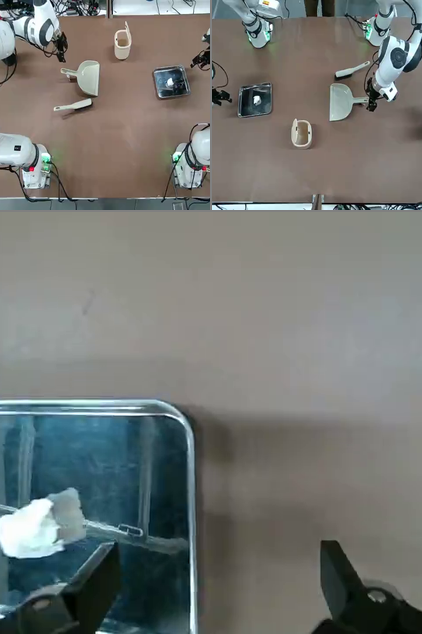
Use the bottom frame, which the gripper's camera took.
Query: How much lateral travel brings the tool tip in line with the small white crumpled scrap at (41,525)? Answer in centimeters.
Result: 14.6 centimetres left.
Query: Let me know the depth of the small white crumpled scrap at (41,525). Answer in centimeters.
Result: 25.9 centimetres.
